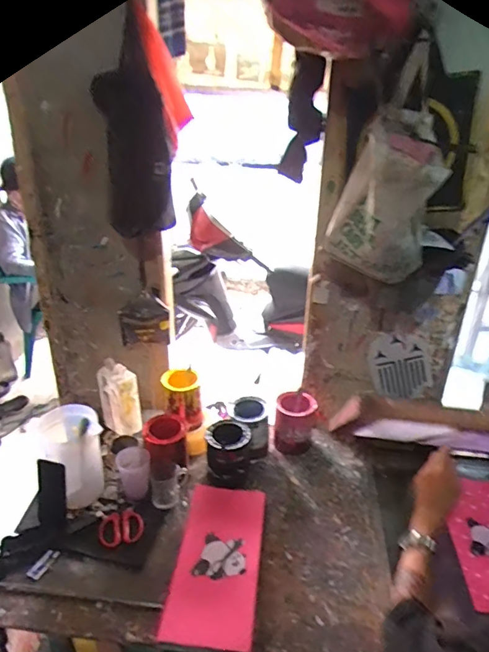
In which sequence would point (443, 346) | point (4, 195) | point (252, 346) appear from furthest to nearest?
1. point (252, 346)
2. point (4, 195)
3. point (443, 346)

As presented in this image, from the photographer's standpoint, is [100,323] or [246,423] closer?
[246,423]

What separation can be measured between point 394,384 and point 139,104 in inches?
38.69

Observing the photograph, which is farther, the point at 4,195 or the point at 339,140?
the point at 4,195

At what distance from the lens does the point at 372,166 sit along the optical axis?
0.89m

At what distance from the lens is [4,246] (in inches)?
84.48

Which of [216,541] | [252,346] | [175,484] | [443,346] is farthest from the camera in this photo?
[252,346]

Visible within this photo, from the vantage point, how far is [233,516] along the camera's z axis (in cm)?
104.9

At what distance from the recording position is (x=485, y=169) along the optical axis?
3.504 ft

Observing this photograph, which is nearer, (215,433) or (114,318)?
(215,433)

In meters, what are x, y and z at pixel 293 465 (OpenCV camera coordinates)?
(0.134, 0.378, 1.281)

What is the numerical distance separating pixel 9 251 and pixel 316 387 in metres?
1.62

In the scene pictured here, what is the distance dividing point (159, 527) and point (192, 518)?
76 millimetres

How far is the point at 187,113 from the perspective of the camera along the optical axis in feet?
3.46

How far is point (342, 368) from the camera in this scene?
1374 mm

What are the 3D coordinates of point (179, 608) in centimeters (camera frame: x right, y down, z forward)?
(-12.0, 52.1, 87.2)

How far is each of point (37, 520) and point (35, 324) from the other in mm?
1566

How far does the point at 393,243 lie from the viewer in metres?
0.96

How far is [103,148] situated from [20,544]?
871mm

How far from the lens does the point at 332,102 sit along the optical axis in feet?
3.31

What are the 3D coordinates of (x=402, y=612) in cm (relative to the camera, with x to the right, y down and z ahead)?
(25.6, 46.4, 76.5)

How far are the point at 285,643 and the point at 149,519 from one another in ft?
1.27

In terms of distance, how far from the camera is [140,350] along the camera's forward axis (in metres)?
1.37
